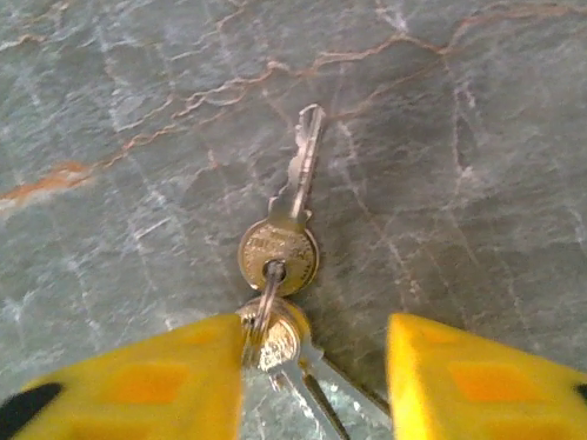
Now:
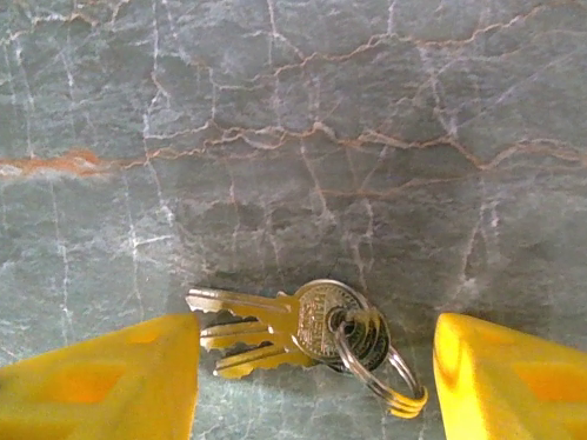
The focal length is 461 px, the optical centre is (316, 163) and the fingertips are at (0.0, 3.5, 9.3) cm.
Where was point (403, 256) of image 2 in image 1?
[393, 166]
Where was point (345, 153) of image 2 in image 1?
[306, 83]
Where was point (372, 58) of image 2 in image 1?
out of view
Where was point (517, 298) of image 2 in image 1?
[519, 172]
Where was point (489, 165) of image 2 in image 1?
[449, 47]
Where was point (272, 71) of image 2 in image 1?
[214, 27]
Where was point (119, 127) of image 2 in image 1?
[91, 129]
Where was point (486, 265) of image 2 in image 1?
[477, 149]
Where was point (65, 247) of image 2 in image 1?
[74, 262]
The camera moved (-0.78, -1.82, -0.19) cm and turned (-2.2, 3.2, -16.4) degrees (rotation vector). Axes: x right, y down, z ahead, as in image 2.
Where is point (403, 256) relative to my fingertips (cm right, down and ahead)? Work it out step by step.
Same point in image 1: (393, 166)
Lens distortion: small
With the camera's turn undone = (393, 166) rotated by (2.2, -3.2, 16.4) degrees = (366, 166)
Disparity in y = 166 - 256 = -90 px
Pixels from centre = 166 - 163 = 3 px
Depth = (focal length * move down - pixels from centre * move ahead) / disparity = (461 * (-1.82) - 3 * (-0.19)) / (-90) = (-839.02 - (-0.57)) / (-90) = -838.45 / (-90) = 9.3 cm
Right of the camera = (x - centre x) * depth / focal length = (403 - 316) * 9.3 / 461 = 1.8 cm
Down from the camera = (y - centre y) * depth / focal length = (256 - 163) * 9.3 / 461 = 1.9 cm
From the fingertips = (right, down, depth) - fingertips = (1.8, 1.9, 9.3) - (0.0, 3.5, 9.3) = (1.8, -1.6, 0.0) cm
Is that point where the fingertips would close? maybe
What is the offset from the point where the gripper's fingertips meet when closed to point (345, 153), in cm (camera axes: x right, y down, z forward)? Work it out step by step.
Same point in image 1: (306, 83)
Lens distortion: small
With the camera's turn undone = (306, 83) rotated by (2.2, -3.2, 16.4) degrees = (306, 62)
Disparity in y = 62 - 153 = -91 px
Pixels from centre = 62 - 163 = -101 px
Depth = (focal length * move down - pixels from centre * move ahead) / disparity = (461 * (-1.82) - (-101) * (-0.19)) / (-91) = (-839.02 - 19.19) / (-91) = -858.21 / (-91) = 9.4 cm
Right of the camera = (x - centre x) * depth / focal length = (345 - 316) * 9.4 / 461 = 0.6 cm
Down from the camera = (y - centre y) * depth / focal length = (153 - 163) * 9.4 / 461 = -0.2 cm
From the fingertips = (right, down, depth) - fingertips = (0.6, -0.2, 9.4) - (0.0, 3.5, 9.3) = (0.6, -3.7, 0.1) cm
Is that point where the fingertips would close? no
